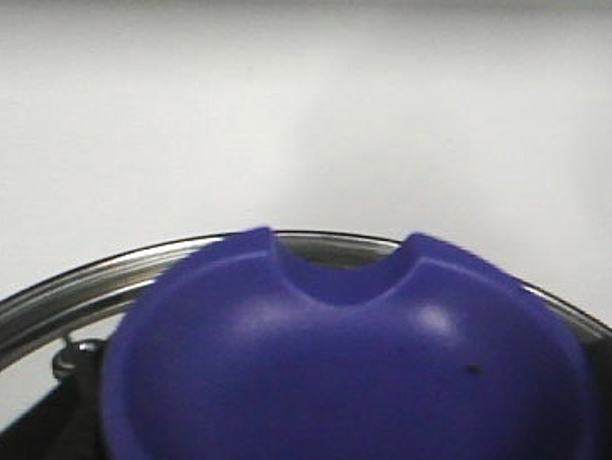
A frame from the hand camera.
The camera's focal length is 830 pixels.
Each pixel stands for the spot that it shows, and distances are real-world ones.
straight-line distance the spot at pixel [65, 121] to the spot at pixel [446, 14] ... 18.4 cm.
range to the spot at pixel [65, 121] ... 38.5 cm.
camera range to the spot at pixel [441, 14] ... 39.0 cm.
the spot at pixel [472, 438] distance from viewpoint ... 10.9 cm.
the spot at pixel [472, 438] / the spot at pixel [446, 207] distance ... 34.0 cm.
viewer distance to the spot at pixel [575, 24] ... 40.4 cm.
camera range to the spot at pixel [568, 84] ... 41.8 cm.
